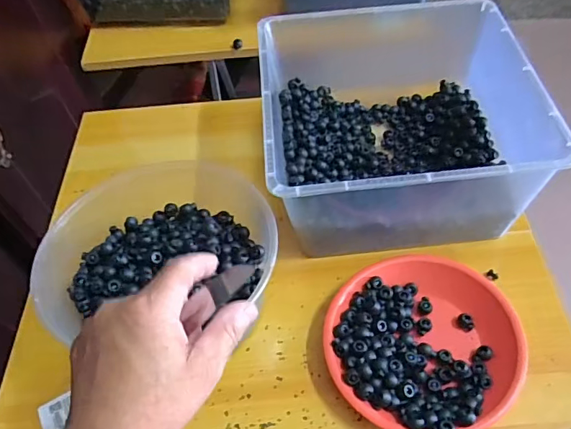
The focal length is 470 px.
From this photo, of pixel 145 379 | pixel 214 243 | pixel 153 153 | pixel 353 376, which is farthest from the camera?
pixel 153 153

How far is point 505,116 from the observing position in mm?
552

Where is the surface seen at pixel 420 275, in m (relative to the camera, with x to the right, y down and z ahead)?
(0.149, 0.067, 0.501)

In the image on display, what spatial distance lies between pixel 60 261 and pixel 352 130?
15.52 inches

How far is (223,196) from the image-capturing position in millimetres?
629

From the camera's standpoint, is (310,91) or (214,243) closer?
(214,243)

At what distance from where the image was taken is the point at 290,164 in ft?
1.840

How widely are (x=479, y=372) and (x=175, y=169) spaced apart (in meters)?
0.415

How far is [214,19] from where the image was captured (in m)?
0.857

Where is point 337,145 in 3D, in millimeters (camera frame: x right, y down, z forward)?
(69, -88, 622)

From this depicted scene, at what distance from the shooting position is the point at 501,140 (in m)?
0.564

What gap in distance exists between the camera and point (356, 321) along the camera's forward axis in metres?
0.468

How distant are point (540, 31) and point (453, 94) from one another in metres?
0.986

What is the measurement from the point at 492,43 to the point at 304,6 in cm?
35.6

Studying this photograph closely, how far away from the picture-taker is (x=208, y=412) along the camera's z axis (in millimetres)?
451

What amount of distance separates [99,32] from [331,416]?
75.3cm

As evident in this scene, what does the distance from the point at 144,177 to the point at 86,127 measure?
0.693 feet

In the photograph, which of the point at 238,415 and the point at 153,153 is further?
the point at 153,153

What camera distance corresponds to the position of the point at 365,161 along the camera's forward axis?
0.613 m

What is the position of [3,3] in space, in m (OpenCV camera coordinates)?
(-0.377, -0.280, 0.702)

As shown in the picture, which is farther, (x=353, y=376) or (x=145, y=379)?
(x=353, y=376)

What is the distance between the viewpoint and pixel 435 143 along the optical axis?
0.611 meters

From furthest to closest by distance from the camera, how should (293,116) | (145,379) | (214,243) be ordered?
(293,116), (214,243), (145,379)
